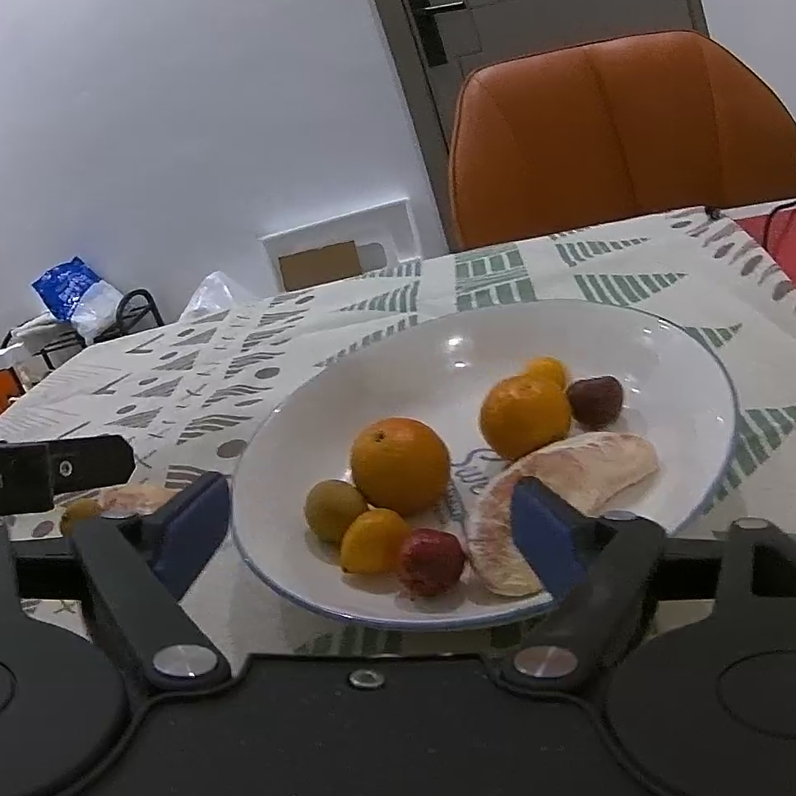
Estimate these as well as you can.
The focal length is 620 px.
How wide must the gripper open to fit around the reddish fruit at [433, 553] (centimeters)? 2.2
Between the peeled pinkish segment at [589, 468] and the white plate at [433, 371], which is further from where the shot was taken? white plate
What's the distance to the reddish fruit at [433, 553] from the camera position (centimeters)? 19.9
